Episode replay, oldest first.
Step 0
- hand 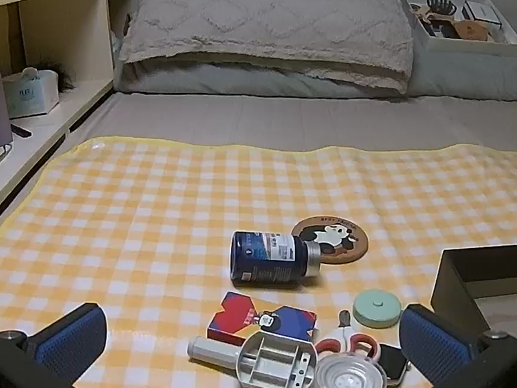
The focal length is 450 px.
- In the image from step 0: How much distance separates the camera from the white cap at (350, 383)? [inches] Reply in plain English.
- Looks like 12.6 in.
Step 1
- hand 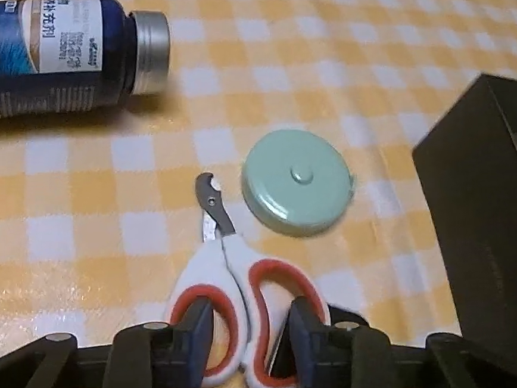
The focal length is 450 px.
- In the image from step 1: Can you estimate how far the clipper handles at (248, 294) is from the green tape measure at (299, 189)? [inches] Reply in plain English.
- Straight line: 2.1 in.
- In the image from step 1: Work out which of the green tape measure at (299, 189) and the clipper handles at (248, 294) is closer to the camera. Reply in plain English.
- Going with the clipper handles.
